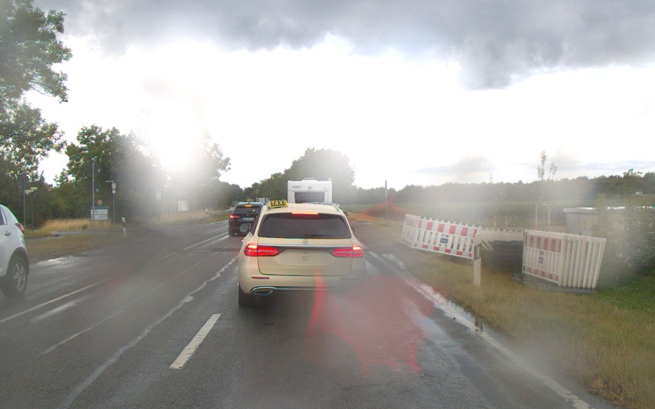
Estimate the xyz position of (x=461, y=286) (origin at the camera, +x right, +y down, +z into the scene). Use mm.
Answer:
(2276, 1328, 11227)

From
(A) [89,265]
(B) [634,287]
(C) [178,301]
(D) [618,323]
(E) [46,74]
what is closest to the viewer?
(D) [618,323]

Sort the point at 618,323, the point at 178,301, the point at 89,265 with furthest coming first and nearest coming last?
the point at 89,265
the point at 178,301
the point at 618,323

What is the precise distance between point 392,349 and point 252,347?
2.23m

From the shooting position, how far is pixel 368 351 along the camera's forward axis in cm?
687

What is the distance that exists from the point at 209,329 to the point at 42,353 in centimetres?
194

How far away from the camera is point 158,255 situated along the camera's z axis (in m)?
19.9

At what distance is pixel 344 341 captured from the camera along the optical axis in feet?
25.0

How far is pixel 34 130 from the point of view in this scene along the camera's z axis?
33782mm

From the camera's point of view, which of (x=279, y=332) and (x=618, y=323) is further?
(x=618, y=323)

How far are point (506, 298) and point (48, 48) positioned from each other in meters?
25.2

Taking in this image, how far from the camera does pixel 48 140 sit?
32.9 metres

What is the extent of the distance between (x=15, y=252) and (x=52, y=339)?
13.5 ft

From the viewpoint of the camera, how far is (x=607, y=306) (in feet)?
35.5

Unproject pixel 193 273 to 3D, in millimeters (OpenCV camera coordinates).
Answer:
(-2905, 1422, 14177)

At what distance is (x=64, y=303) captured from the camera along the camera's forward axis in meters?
9.98

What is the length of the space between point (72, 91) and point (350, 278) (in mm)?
26095

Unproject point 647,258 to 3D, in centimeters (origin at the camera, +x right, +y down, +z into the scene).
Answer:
(678, 109, 1409)

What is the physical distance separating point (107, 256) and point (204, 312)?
12134 millimetres

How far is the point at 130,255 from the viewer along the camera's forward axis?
19797 mm

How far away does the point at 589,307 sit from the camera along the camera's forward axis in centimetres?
1048

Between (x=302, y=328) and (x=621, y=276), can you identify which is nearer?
(x=302, y=328)

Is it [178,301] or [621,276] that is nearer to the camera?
[178,301]
